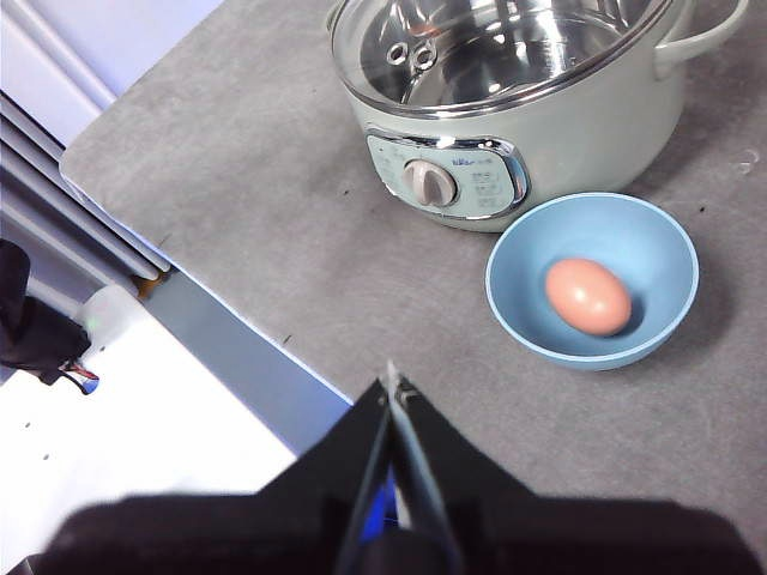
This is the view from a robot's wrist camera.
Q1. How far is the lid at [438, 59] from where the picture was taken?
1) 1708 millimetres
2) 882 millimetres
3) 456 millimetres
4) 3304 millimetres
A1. 3

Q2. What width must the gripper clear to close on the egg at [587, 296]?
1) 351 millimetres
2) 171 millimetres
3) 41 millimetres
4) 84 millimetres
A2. 3

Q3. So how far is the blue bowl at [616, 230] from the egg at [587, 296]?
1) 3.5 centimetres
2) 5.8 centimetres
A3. 2

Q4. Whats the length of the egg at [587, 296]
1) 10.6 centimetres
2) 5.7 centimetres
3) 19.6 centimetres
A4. 2

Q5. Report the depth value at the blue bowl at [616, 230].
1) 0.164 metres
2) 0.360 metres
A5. 2

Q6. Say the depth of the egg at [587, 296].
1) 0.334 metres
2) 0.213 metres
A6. 1

